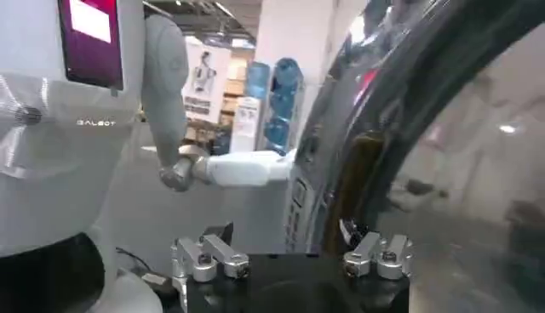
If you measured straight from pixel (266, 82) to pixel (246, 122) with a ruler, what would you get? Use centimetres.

About 62 centimetres

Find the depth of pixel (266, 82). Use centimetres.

About 392 centimetres

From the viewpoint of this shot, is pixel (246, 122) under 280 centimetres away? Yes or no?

No

